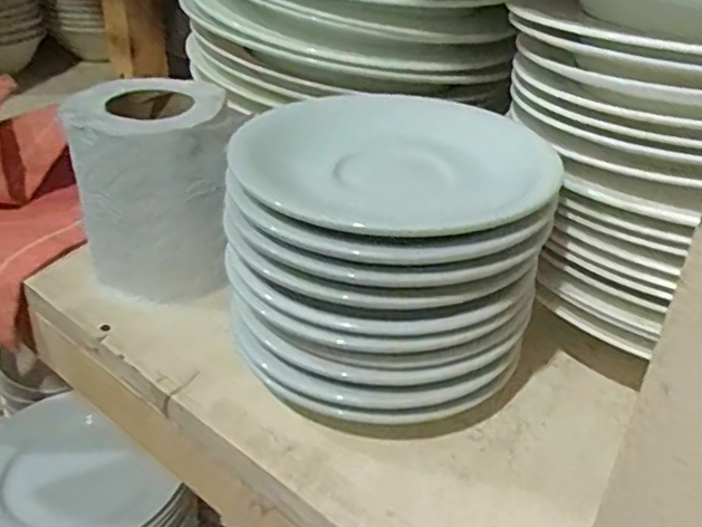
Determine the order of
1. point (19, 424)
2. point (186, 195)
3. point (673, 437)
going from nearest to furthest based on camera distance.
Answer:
point (673, 437) → point (186, 195) → point (19, 424)

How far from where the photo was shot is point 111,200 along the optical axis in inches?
13.50

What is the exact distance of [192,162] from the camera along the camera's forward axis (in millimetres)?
343

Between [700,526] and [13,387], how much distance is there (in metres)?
0.838

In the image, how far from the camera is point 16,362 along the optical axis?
76.8 cm

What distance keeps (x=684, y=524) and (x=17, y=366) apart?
774 millimetres

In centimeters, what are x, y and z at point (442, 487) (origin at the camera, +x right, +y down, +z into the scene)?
(3.8, 9.2, 27.3)

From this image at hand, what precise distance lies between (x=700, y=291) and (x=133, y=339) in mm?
280

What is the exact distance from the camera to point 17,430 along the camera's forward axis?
26.55 inches

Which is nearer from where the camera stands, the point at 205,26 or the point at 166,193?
the point at 166,193

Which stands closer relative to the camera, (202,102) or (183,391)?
(183,391)

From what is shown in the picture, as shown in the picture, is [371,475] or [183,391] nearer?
[371,475]

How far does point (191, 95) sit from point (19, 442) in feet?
1.507

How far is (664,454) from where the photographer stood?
0.488 feet

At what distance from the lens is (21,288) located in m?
0.383

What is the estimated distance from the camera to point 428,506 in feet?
0.868

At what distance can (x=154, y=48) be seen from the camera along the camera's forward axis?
2.247 ft

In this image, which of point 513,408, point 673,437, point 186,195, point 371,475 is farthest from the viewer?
point 186,195

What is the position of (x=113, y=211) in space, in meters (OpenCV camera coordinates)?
(-0.121, -0.026, 0.346)

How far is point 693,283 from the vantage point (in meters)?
0.130

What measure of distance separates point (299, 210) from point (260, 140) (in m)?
0.056

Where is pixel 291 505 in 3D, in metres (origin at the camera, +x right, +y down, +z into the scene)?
(-0.024, 0.099, 0.276)
